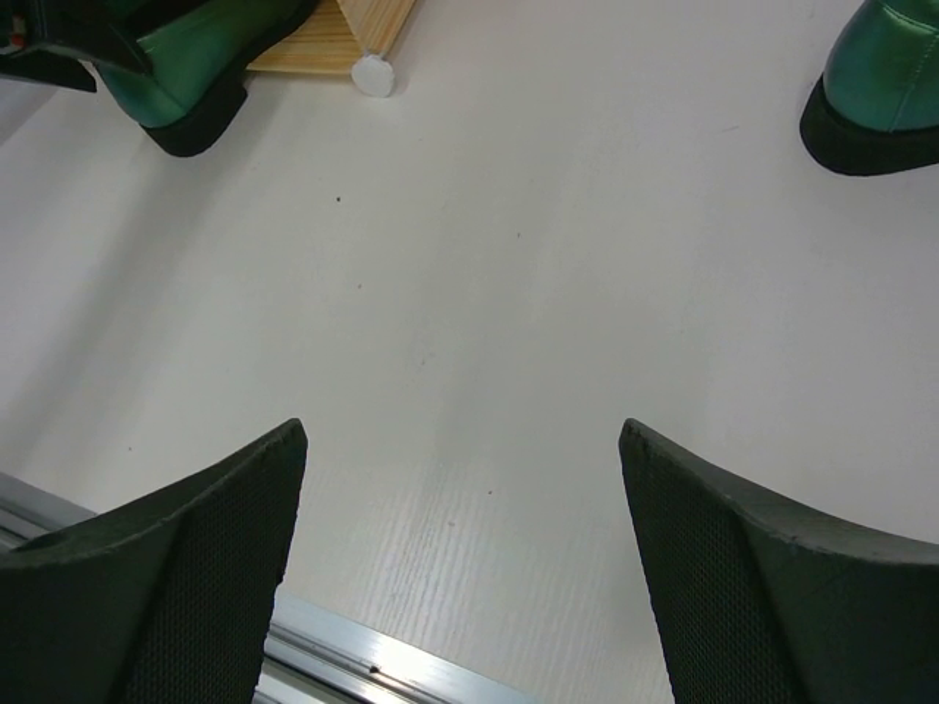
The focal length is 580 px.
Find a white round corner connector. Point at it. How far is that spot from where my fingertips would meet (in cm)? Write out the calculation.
Where the fingertips would meet: pixel (459, 434), depth ≈ 14.9 cm
White round corner connector: pixel (373, 74), depth ≈ 47.4 cm
Ahead = object depth - fingertip depth = 47.4 - 14.9 = 32.5 cm
Right of the fingertips ≈ -7.6 cm
Down from the fingertips ≈ -25.3 cm
Distance = sqrt(ahead^2 + right^2 + down^2) = sqrt(32.5^2 + (-7.6)^2 + (-25.3)^2) = 41.9 cm
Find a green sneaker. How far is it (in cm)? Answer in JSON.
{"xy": [872, 110], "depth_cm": 31.9}
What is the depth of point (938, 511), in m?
0.274
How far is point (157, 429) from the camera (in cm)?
40.7
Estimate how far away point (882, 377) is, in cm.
30.4
